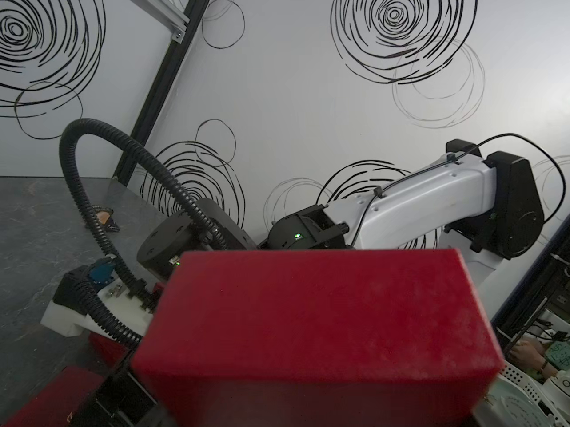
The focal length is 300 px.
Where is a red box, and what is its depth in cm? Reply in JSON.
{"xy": [315, 358], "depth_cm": 6.3}
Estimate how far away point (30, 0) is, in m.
0.486
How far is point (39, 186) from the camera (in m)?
0.579
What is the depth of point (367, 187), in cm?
73.3
